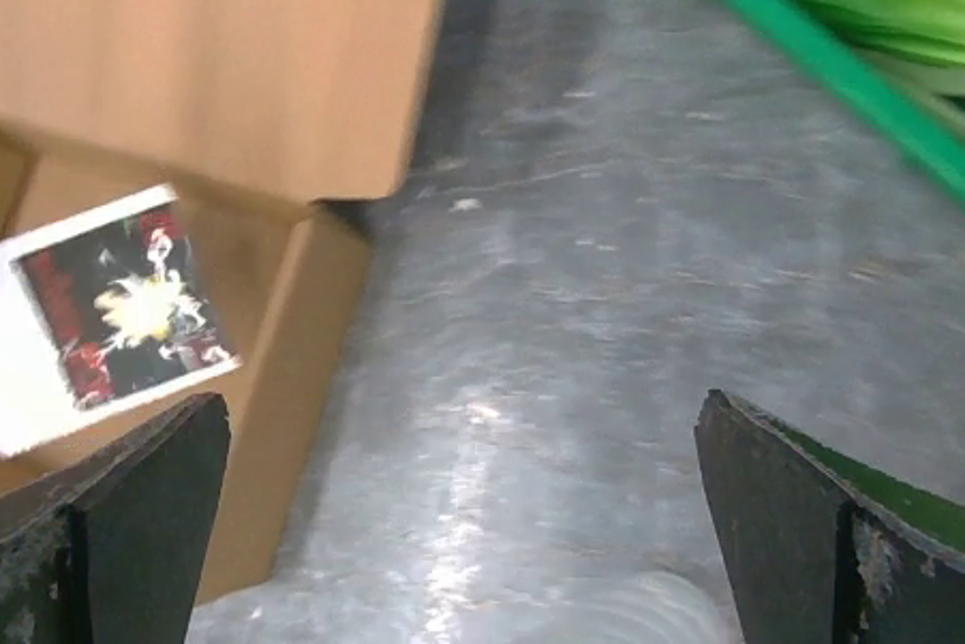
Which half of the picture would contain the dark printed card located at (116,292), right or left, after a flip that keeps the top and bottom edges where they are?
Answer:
Right
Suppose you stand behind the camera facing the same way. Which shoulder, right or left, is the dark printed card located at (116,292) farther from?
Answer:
Right
